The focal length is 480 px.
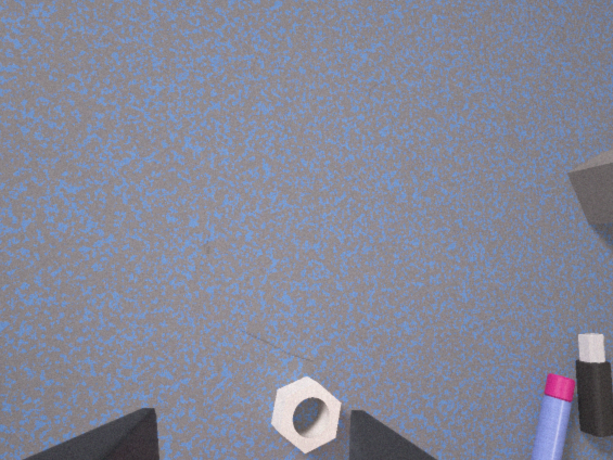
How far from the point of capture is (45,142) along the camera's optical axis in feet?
0.632

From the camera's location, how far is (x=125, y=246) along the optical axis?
0.199 metres

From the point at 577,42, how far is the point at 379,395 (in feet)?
0.812

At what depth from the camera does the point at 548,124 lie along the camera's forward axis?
285mm

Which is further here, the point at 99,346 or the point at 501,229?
the point at 501,229

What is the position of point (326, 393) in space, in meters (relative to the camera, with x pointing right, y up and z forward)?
(0.009, -0.071, 0.209)

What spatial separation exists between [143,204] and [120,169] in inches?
0.67

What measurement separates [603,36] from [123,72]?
0.293 m

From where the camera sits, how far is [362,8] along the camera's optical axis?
248 mm

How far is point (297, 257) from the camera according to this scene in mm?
224

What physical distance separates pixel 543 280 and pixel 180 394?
0.205 metres

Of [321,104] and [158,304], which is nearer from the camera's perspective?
[158,304]

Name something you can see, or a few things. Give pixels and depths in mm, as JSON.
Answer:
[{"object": "plug", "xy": [595, 387], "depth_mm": 263}, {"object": "nut", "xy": [322, 419], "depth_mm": 214}, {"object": "marker", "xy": [550, 434], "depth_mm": 251}]

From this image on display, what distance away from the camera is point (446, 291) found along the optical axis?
25.1 cm

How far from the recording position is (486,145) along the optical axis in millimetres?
268

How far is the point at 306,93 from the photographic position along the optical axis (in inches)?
9.19

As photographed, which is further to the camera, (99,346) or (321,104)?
(321,104)

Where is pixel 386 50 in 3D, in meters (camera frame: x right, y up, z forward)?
(0.042, 0.094, 0.251)
